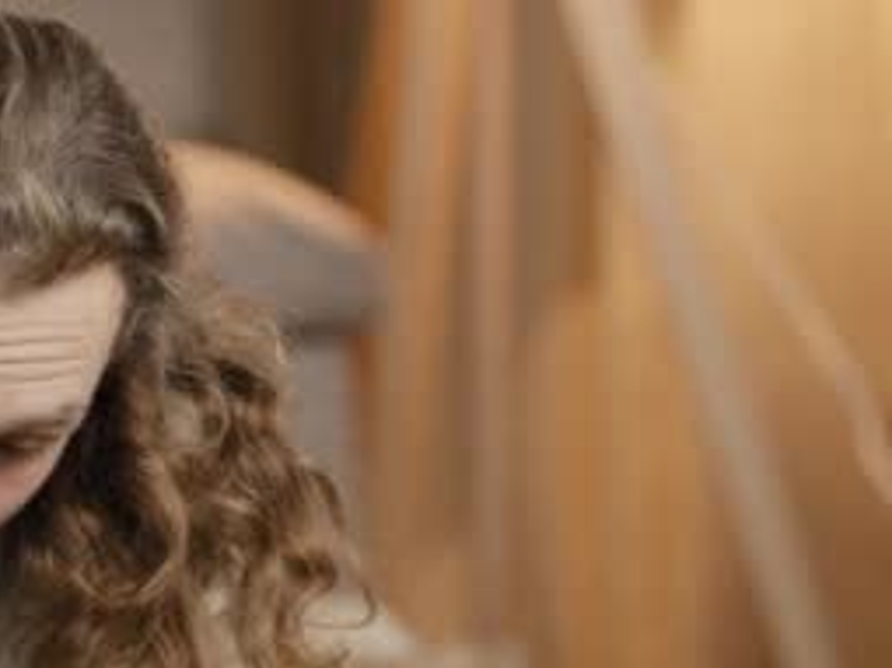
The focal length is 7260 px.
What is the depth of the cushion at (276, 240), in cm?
434.2
